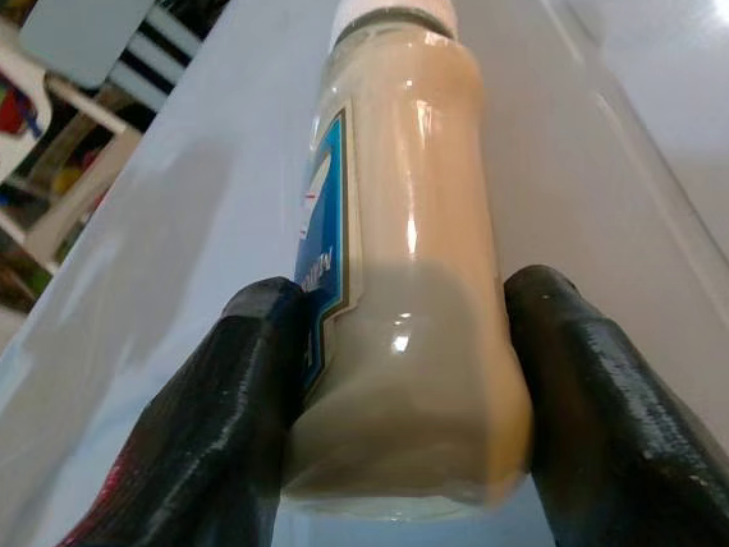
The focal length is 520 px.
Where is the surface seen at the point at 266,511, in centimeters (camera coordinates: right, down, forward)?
(-1.3, 3.3, 7.1)

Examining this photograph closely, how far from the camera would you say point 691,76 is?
126 millimetres

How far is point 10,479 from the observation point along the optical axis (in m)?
0.234

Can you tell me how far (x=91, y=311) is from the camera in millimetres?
254

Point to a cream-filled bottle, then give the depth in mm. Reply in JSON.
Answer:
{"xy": [393, 247], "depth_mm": 83}

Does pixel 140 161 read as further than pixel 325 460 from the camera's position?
Yes

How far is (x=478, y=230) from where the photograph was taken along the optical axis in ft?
0.287

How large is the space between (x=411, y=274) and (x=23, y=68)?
4.210 ft

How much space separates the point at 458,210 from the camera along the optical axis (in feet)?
0.287

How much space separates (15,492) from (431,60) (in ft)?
0.823

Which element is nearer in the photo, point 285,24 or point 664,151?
point 664,151

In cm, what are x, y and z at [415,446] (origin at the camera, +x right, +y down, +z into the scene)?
(0.7, 2.3, 6.9)

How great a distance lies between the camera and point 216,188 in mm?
233

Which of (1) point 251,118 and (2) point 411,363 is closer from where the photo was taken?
(2) point 411,363

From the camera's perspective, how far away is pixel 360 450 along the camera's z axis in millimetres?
70

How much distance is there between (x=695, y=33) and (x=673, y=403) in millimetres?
113

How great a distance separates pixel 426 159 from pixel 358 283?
0.087 feet

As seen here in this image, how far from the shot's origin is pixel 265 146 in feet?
0.736
